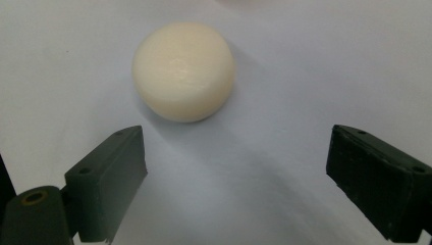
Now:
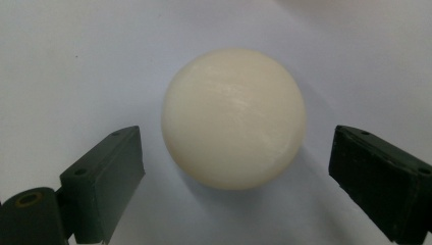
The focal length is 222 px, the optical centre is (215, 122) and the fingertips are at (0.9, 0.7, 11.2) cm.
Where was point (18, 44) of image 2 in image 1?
[18, 45]
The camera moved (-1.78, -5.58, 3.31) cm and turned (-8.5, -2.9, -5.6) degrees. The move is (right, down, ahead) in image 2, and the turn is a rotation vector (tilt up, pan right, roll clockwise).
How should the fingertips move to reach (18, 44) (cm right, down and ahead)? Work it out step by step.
In image 1: (18, 45)
Lens distortion: small
With the camera's turn undone = (18, 45) rotated by (8.5, 2.9, 5.6) degrees = (34, -9)
Shift in y = -9 - 44 = -53 px
Pixels from centre = -9 - 122 = -131 px
Depth = (focal length * move down - pixels from centre * move ahead) / shift = (222 * (-5.58) - (-131) * 3.31) / (-53) = (-1238.76 - (-433.61)) / (-53) = -805.15 / (-53) = 15.2 cm
Right of the camera = (x - centre x) * depth / focal length = (18 - 215) * 15.2 / 222 = -13.5 cm
Down from the camera = (y - centre y) * depth / focal length = (44 - 122) * 15.2 / 222 = -5.3 cm
Offset = (right, down, depth) - fingertips = (-13.5, -5.3, 15.2) - (0.9, 0.7, 11.2) = (-14.4, -6.0, 4.0) cm
Between the fingers? no
